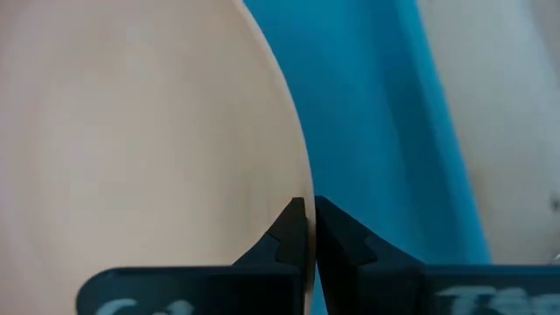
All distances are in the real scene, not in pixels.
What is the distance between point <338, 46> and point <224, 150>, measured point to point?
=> 7.8 cm
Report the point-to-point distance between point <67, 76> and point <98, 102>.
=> 2.0 cm
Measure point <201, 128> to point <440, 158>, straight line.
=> 11.1 cm
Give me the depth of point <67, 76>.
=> 14.4 cm
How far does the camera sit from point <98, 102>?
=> 14.5 cm
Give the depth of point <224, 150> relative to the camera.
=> 12.9 cm
